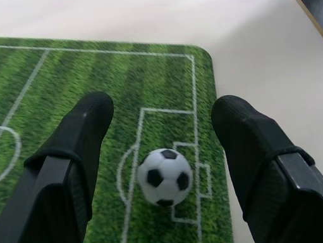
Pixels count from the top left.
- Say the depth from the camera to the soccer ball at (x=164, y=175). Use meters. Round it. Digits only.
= 0.11
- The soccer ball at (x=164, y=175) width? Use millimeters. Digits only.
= 24
